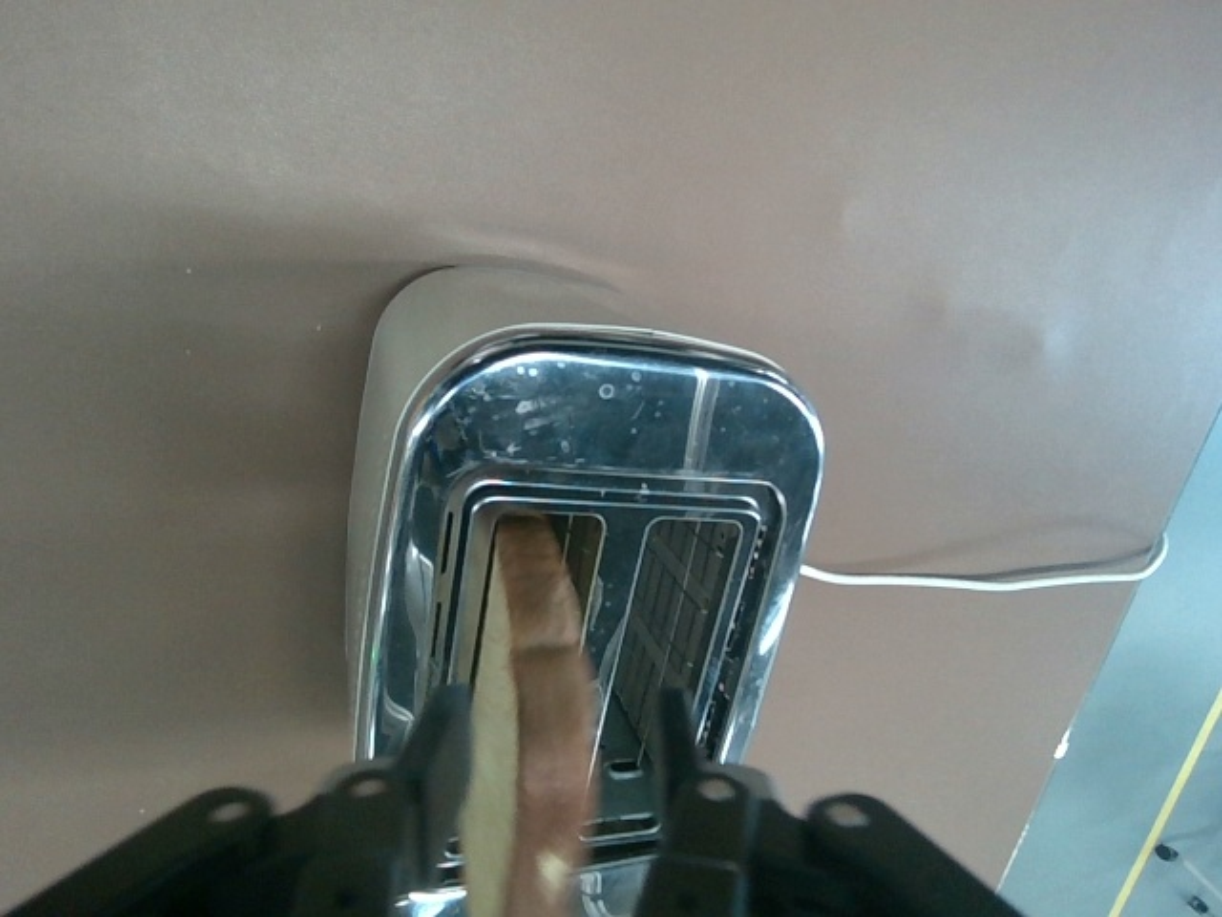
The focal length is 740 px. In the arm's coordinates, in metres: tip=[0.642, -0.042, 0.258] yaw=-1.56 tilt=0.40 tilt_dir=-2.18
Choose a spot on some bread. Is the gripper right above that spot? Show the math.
Bread: pixel (529, 709)
Where the gripper would land: (511, 604)
Error right in the picture ≈ -0.004 m
Error up in the picture ≈ -0.009 m
Picture right, in the arm's axes = (cos(yaw), sin(yaw)) = (cos(-1.56), sin(-1.56)) = (0.011, -1.000)
Picture up, in the arm's axes = (-sin(yaw), cos(yaw)) = (1.000, 0.011)
Move = error right × picture right + error up × picture up = -0.004 × (0.011, -1.000) + (-0.009) × (1.000, 0.011) = (-0.009, 0.004) m
Goal = tip + move = (0.642, -0.042) + (-0.009, 0.004) = (0.633, -0.038) m
Length of the move = √((-0.009)² + 0.004²) = 0.010 m
Lined up (within 0.02 m)? 0.010 < 0.02, so yes
